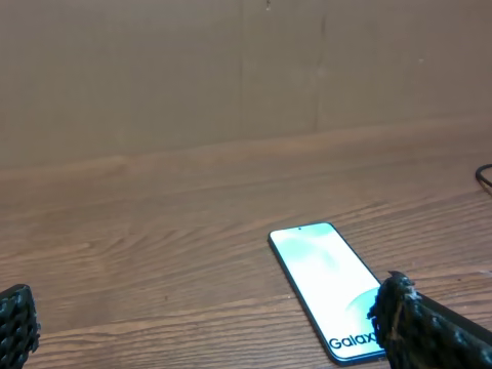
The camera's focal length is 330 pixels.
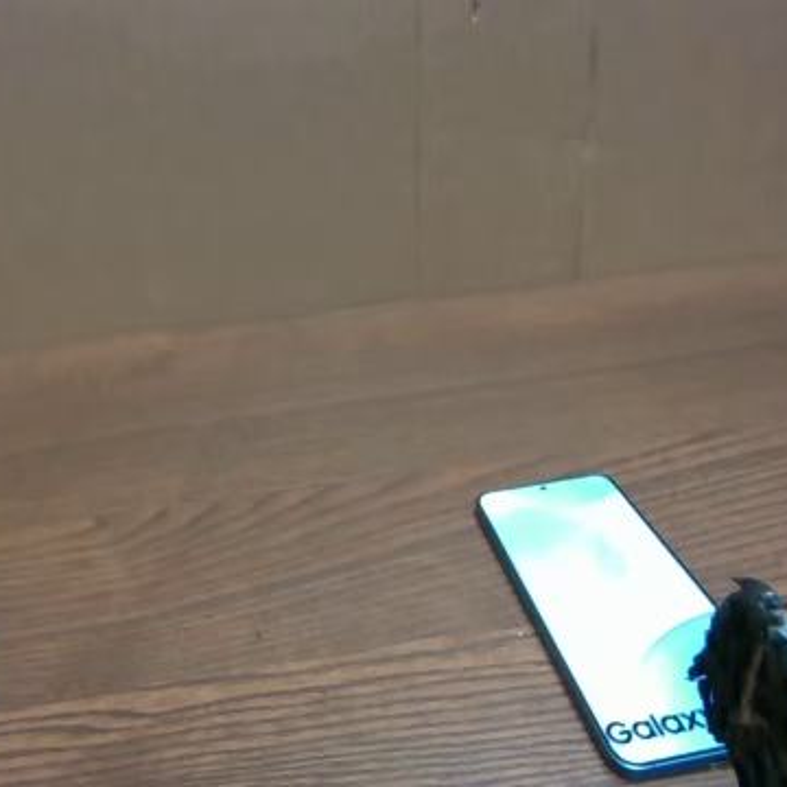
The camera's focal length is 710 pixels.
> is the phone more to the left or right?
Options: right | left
right
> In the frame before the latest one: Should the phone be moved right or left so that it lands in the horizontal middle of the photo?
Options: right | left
left
